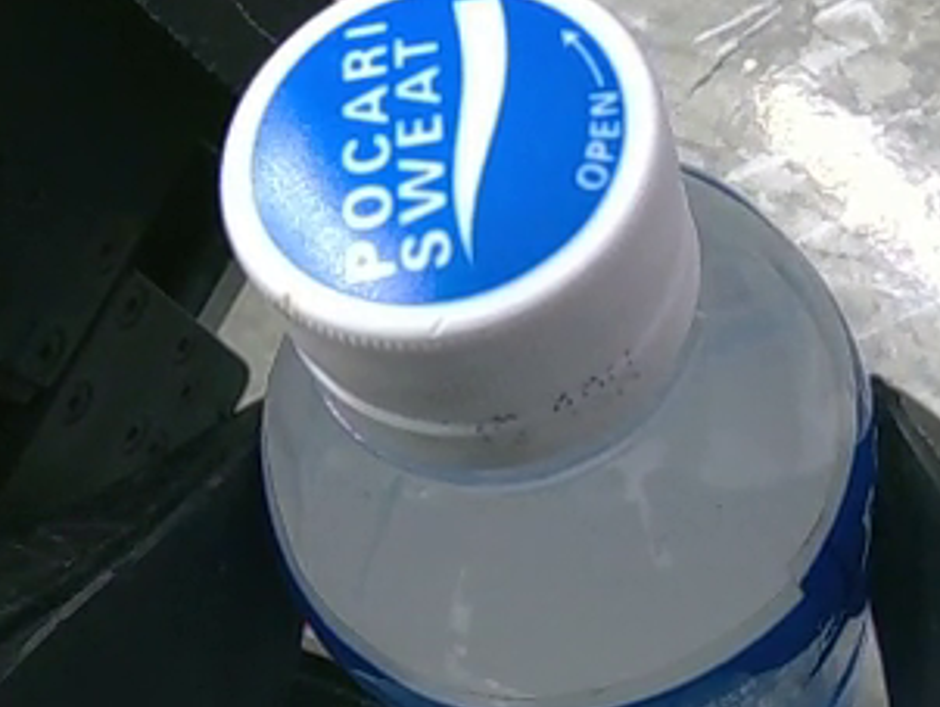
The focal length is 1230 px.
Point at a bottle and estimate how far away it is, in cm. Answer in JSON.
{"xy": [571, 406], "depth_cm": 9.1}
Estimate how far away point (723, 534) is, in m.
0.106
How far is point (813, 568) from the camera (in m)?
0.112
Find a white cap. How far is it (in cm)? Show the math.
Position in the image: (455, 194)
Edges: (254, 281), (676, 160)
Size in pixels = sqrt((676 - 254)^2 + (281 - 160)^2) = 439 px
True size ≈ 3.0 cm
Distance from the camera = focal length * true size / size in pixels = 1230 * 3.0 / 439 = 8.4 cm
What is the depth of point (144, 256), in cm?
19.1
